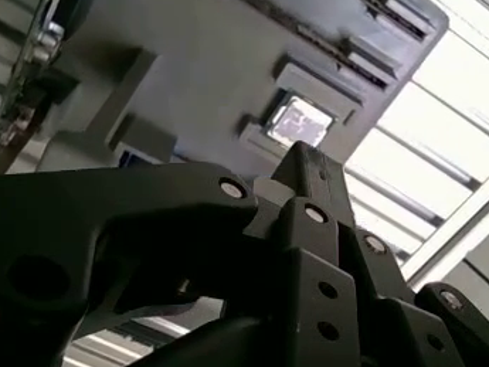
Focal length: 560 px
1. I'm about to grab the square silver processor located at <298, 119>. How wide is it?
3.6 centimeters
